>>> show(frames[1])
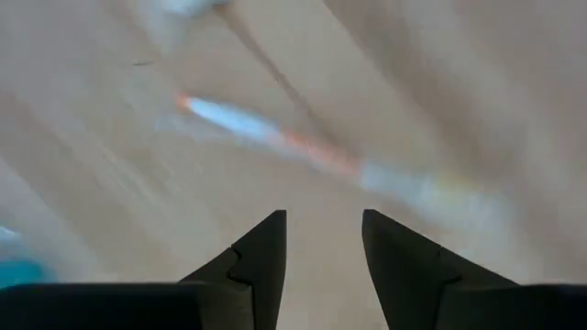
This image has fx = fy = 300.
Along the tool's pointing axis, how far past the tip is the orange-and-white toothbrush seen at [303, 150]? 0.074 m
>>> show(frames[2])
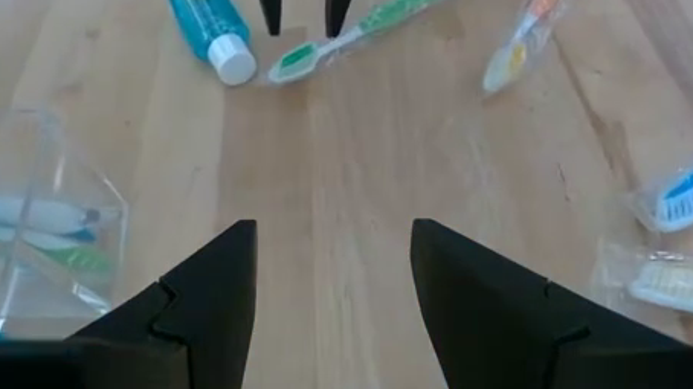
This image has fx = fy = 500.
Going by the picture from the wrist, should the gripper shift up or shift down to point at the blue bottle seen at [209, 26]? up
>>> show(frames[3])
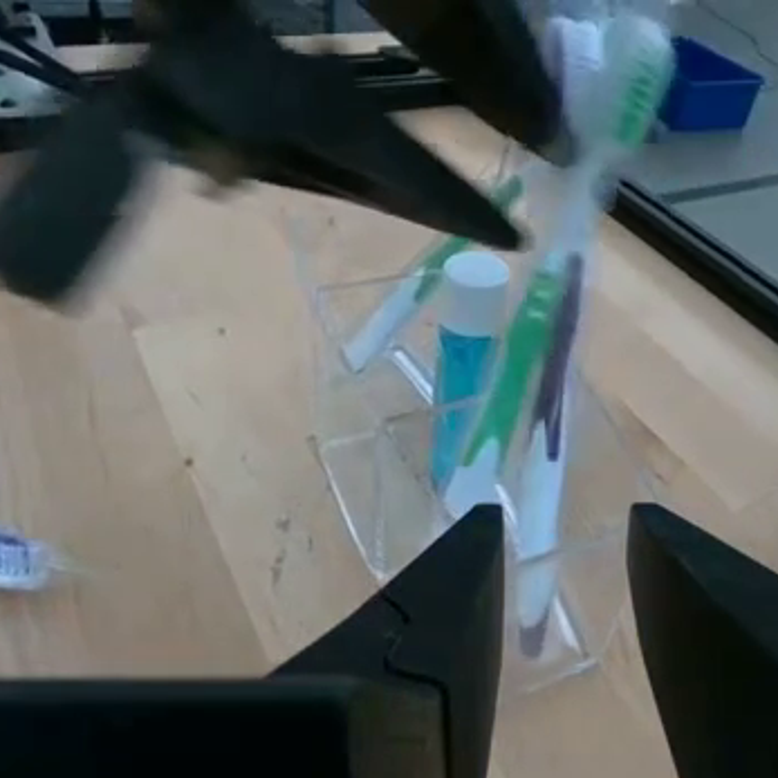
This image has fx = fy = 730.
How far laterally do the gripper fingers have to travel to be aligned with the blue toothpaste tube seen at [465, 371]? left: 0.021 m
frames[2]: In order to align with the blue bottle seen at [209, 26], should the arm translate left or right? left
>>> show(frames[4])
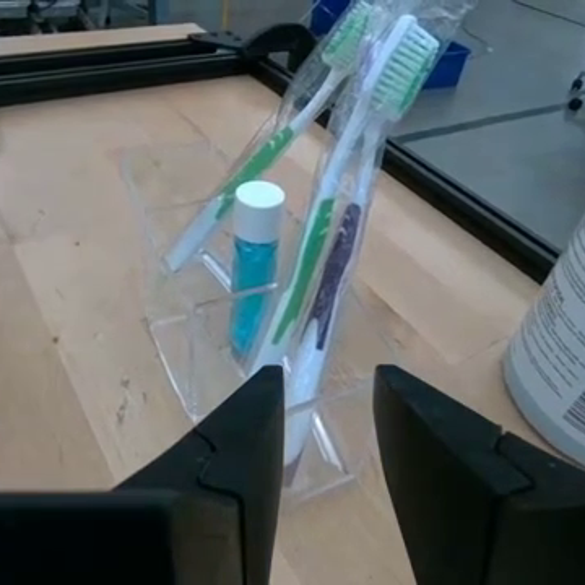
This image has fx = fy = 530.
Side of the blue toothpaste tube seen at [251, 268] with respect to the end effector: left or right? left
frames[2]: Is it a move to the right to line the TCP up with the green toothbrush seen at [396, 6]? yes
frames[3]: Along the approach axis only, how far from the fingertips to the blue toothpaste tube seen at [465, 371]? 0.138 m
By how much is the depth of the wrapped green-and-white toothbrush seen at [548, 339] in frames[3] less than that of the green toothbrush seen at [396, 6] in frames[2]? 0.104 m
